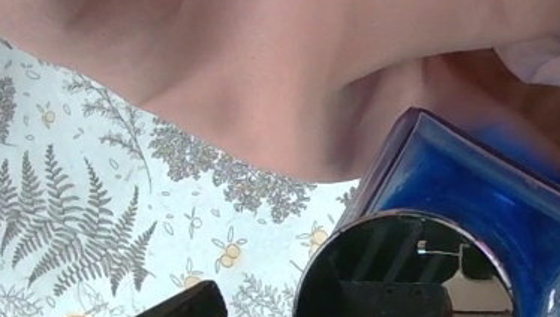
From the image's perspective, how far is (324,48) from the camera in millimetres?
148

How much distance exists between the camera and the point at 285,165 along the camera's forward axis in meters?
0.203

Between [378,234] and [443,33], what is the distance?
0.062m

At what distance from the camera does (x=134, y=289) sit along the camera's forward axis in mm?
466

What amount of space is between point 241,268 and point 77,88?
0.560ft

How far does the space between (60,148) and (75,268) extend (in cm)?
8.4

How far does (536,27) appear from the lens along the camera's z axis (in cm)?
13.7

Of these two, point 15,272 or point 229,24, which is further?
point 15,272

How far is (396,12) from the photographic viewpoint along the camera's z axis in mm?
136

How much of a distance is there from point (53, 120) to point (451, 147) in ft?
1.362

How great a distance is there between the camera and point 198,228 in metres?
0.451

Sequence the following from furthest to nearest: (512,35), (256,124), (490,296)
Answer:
(256,124)
(512,35)
(490,296)

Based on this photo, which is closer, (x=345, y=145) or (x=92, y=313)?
(x=345, y=145)

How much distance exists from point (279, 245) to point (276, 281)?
0.024 metres

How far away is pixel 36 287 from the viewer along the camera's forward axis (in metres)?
0.494

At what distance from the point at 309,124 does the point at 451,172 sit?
0.063 metres

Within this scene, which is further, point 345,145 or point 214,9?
point 345,145

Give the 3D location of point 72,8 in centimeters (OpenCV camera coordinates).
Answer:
(-3.5, -2.6, 12.5)

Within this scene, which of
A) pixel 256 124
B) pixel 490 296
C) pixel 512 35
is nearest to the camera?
pixel 490 296

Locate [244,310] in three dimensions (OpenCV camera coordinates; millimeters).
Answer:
(-22, 101, 436)

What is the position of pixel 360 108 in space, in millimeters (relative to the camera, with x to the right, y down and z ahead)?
(23, -14, 182)

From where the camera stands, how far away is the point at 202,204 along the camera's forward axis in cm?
45.0

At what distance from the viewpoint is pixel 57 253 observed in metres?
0.488
